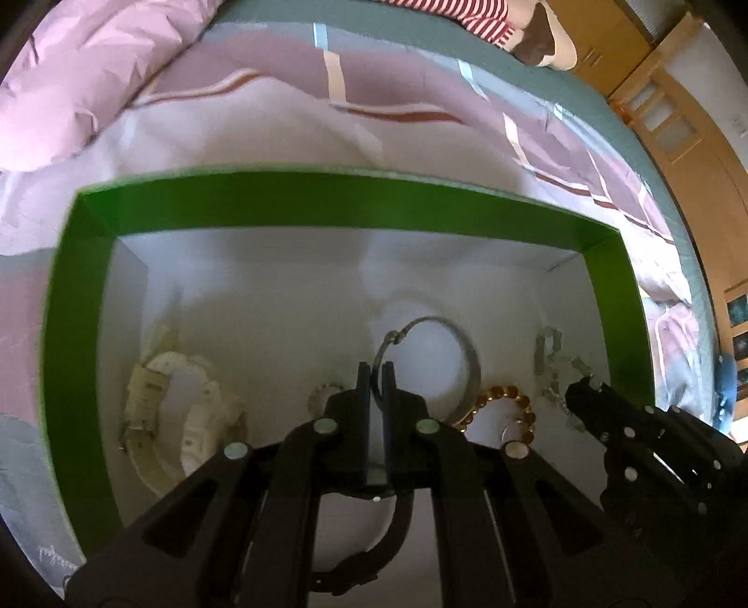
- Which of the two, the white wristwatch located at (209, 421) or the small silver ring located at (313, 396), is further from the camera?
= small silver ring
